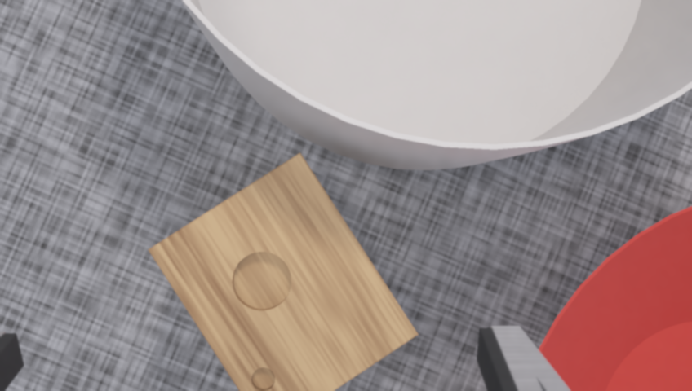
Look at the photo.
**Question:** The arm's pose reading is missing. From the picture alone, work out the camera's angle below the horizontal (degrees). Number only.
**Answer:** 87

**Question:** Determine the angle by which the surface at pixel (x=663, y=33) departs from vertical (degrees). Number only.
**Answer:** 2

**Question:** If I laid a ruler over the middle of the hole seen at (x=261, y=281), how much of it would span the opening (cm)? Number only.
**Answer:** 2

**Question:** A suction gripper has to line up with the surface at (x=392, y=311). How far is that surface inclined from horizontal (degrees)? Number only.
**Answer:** 0

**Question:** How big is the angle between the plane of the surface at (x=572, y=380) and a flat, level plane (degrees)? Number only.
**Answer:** 43

